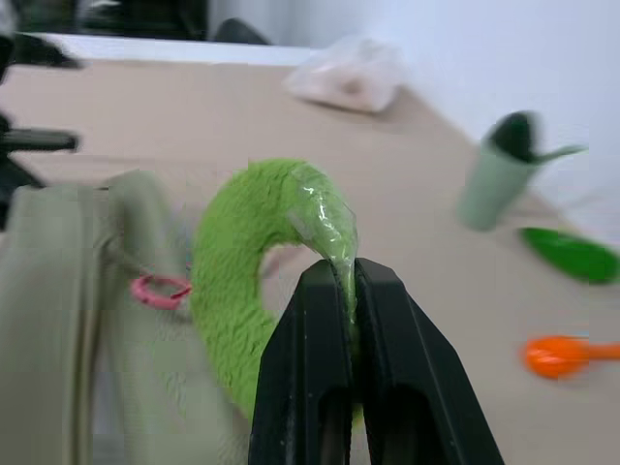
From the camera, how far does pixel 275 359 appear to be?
65 mm

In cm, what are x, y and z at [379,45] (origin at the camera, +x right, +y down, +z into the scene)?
(14.2, -36.2, 73.4)

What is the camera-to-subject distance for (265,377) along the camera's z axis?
0.208ft

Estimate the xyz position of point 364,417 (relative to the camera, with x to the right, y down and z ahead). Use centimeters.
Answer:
(1.1, 3.5, 7.2)

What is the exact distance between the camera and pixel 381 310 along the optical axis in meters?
0.07

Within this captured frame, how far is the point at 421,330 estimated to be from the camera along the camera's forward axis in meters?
0.07

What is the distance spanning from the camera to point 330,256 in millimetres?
90

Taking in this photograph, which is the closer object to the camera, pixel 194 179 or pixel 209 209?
pixel 209 209

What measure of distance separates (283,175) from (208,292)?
4.1cm

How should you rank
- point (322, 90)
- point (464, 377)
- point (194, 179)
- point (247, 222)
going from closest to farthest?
point (464, 377), point (247, 222), point (194, 179), point (322, 90)

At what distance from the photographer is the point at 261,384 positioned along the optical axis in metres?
0.06

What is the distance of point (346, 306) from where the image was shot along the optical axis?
7.9cm

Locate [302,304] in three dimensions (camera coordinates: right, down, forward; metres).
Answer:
(-0.001, 0.014, 0.072)

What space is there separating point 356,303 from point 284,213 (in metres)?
0.04

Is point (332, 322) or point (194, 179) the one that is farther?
point (194, 179)

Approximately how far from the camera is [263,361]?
6.6 cm

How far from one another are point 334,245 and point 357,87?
59.2 centimetres

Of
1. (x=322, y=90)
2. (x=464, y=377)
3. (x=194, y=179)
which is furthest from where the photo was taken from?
(x=322, y=90)

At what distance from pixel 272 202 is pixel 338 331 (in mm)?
53

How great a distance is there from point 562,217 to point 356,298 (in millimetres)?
538

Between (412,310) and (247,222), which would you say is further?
(247,222)

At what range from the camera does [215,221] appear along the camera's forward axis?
11.7 cm
